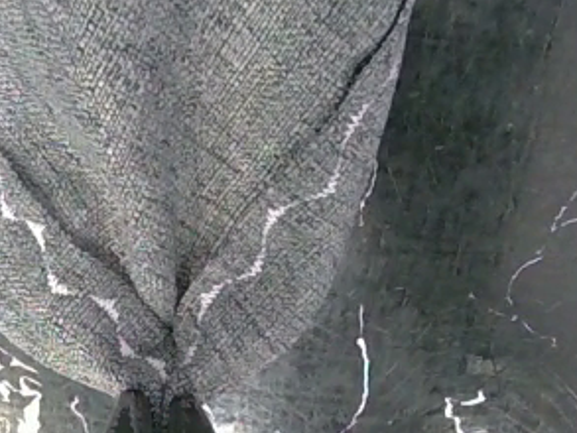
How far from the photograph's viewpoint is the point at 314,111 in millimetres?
156

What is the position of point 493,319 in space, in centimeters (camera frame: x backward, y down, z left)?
(-20.5, 2.7, -5.2)

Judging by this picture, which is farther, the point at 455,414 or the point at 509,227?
the point at 455,414

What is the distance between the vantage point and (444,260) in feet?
0.647

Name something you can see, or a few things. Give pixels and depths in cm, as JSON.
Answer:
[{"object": "napkin", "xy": [46, 65], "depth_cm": 15.1}]

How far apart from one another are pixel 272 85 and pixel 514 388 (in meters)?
0.113

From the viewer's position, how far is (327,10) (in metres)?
0.154

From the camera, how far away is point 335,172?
0.507 feet

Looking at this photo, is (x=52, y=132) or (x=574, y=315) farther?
(x=574, y=315)

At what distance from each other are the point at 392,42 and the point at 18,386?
136 millimetres

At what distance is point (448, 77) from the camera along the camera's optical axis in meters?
0.178

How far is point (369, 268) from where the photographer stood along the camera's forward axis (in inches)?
7.78

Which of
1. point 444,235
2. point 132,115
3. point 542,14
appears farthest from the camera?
point 444,235

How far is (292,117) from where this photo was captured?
0.155m

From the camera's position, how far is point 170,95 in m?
0.151

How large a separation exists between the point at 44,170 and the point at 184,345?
1.85 inches

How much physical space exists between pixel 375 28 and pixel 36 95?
0.068 m

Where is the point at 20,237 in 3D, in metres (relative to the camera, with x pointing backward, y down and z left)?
(-0.146, 0.004, 0.052)
